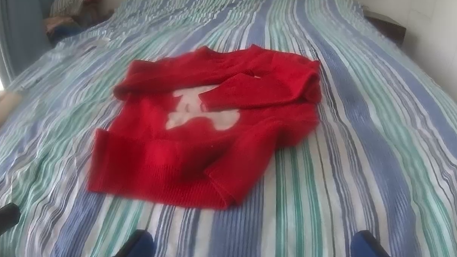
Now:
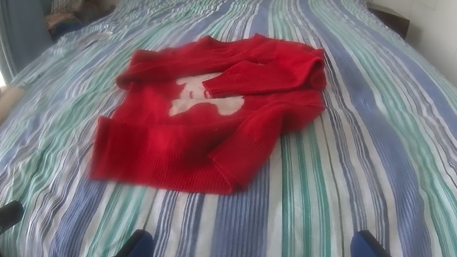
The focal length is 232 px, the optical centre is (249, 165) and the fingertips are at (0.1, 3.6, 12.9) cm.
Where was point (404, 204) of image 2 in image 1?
[396, 218]
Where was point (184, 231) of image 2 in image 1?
[181, 246]
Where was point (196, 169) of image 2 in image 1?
[192, 184]
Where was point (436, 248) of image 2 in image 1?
out of view
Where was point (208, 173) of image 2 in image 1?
[204, 189]
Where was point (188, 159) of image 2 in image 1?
[185, 174]
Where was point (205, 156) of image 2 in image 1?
[201, 171]
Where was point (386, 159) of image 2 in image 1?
[379, 173]
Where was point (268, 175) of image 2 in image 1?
[262, 191]
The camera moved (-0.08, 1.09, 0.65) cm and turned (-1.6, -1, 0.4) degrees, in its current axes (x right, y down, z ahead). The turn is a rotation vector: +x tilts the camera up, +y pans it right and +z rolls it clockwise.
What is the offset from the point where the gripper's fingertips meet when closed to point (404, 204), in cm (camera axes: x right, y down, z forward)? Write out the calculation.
Match in image 1: (396, 218)
Lens distortion: too large to triangulate
Depth ≈ 22.5 cm
Right of the camera ≈ 18.1 cm
Down from the camera ≈ 4.6 cm
From the fingertips = (right, down, depth) - fingertips = (18.1, 4.6, 22.5) - (0.1, 3.6, 12.9) = (18.0, 1.0, 9.6) cm
Between the fingers? no
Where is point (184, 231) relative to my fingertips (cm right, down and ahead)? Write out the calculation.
Match in image 1: (181, 246)
Lens distortion: small
Corrected for the turn = (181, 246) rotated by (1.6, 1, -0.4) degrees = (187, 239)
Parallax in y = 239 - 231 = 8 px, too small to triangulate
Depth ≈ 21.0 cm
Right of the camera ≈ -6.3 cm
Down from the camera ≈ 6.3 cm
From the fingertips = (right, down, depth) - fingertips = (-6.3, 6.3, 21.0) - (0.1, 3.6, 12.9) = (-6.4, 2.7, 8.1) cm
Between the fingers? no
